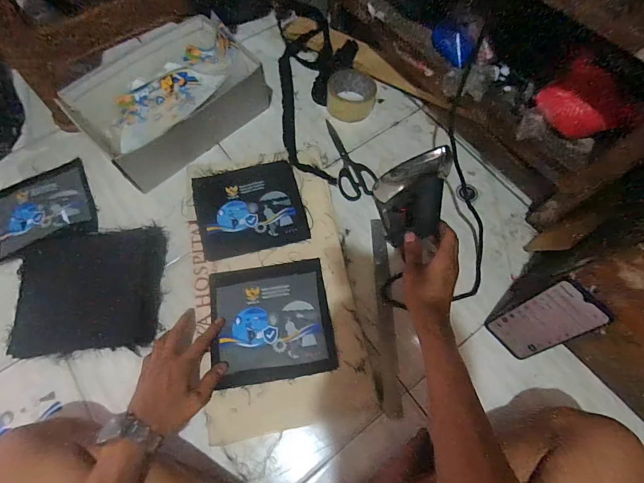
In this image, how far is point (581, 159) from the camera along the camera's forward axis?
1.615ft

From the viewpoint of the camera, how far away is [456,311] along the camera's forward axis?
53.7 cm

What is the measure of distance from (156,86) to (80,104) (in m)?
0.130

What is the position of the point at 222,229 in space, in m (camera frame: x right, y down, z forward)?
(-0.168, -0.020, 0.563)

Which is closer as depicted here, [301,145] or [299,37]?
[301,145]

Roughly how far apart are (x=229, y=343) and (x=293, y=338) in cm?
9.5

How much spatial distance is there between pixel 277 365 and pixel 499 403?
0.334 meters

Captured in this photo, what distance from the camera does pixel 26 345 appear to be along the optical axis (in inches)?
18.99

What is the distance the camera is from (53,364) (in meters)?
0.492

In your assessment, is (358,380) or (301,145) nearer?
(358,380)

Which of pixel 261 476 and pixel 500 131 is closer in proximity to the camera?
pixel 261 476

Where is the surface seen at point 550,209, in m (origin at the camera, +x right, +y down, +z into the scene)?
(0.377, -0.053, 0.553)

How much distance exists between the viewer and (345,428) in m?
0.469

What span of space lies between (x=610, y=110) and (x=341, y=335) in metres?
0.468

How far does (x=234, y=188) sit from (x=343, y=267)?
240mm

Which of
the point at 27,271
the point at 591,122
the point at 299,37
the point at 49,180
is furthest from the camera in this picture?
the point at 299,37

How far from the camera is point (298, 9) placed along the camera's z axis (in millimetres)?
749

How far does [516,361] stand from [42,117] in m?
0.944

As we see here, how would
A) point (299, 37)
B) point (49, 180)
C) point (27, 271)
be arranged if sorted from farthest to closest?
point (299, 37) > point (49, 180) > point (27, 271)

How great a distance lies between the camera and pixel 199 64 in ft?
2.146

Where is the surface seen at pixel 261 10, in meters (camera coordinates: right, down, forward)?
(-0.139, -0.531, 0.769)

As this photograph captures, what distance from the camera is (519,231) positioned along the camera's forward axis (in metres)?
0.585

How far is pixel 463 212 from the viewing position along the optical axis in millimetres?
597
